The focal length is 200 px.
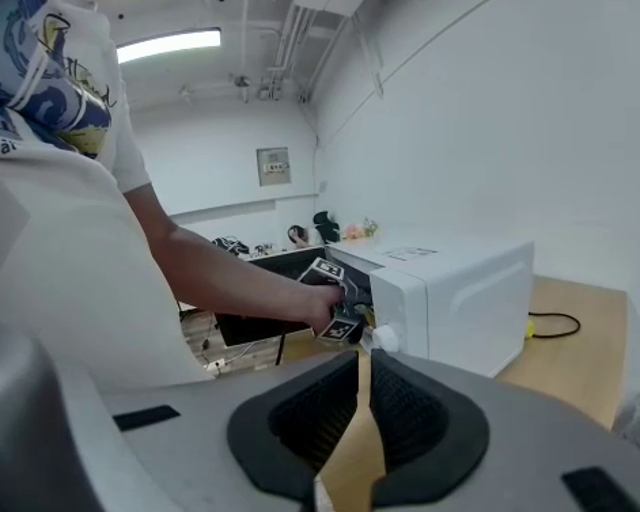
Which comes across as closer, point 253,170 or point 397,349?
point 397,349

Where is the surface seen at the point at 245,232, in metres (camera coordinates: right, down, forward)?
(-1.058, -0.317, 2.907)

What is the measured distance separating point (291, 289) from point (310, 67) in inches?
121.03

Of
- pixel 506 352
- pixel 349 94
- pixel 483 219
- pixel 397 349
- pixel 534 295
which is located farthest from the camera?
pixel 349 94

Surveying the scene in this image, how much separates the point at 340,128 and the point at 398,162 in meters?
1.132

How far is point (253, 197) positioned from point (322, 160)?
1.098 meters

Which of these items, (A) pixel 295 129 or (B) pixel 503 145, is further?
(A) pixel 295 129

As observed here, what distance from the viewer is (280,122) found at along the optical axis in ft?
9.034

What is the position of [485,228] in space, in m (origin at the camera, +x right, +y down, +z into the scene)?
(0.814, -0.133, 0.806)

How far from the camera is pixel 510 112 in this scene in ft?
1.717

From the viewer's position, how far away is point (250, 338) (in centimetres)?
59.1

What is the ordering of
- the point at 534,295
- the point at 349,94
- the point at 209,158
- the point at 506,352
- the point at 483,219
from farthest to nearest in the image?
the point at 209,158 → the point at 349,94 → the point at 483,219 → the point at 534,295 → the point at 506,352

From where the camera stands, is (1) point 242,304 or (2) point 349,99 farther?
(2) point 349,99

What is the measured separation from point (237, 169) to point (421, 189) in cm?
251.0

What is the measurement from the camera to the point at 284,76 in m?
2.235

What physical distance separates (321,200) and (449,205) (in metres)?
2.251

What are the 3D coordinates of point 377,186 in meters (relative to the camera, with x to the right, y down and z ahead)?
(0.477, -0.601, 1.663)

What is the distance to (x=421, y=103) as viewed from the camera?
0.981 meters

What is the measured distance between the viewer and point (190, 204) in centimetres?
264.2

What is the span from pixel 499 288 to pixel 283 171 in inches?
120.60

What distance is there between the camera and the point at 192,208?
2.653 metres

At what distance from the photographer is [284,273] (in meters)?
0.582

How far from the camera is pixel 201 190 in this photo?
2653 mm
